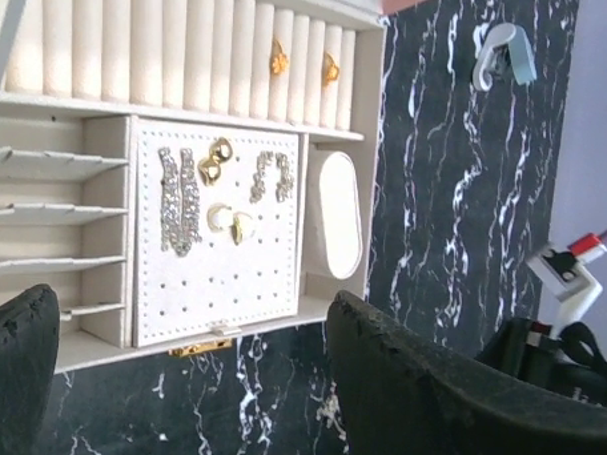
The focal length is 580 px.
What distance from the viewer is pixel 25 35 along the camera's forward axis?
19.5 centimetres

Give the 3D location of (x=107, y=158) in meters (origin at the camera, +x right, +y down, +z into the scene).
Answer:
(-0.078, -0.027, 0.219)

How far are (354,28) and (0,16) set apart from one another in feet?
0.660

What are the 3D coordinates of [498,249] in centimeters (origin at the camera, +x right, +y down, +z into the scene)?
(21.2, 2.5, 68.9)

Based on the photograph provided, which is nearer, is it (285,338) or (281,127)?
(281,127)

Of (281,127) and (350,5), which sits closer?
(281,127)

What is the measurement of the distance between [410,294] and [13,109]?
42.6 cm

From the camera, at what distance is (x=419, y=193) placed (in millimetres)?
550

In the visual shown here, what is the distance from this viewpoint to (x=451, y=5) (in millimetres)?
552

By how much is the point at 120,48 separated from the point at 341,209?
0.150 m

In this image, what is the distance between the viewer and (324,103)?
1.073 ft

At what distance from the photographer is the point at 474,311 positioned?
2.179ft

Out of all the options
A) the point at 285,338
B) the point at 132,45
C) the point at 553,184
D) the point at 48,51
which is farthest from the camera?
the point at 553,184

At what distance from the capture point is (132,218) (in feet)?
0.753

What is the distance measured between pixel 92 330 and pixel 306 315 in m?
0.122

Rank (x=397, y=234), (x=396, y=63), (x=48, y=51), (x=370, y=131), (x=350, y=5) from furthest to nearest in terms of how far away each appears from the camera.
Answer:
1. (x=397, y=234)
2. (x=396, y=63)
3. (x=370, y=131)
4. (x=350, y=5)
5. (x=48, y=51)

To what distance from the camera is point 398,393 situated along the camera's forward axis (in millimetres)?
99

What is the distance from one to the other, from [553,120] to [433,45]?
0.960ft

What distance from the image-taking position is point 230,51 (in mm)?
271

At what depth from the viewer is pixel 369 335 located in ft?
0.381

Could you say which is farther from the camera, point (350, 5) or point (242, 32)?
point (350, 5)

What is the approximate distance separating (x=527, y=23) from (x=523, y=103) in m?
0.085

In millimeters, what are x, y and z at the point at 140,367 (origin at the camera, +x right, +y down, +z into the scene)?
(-98, 85, 335)
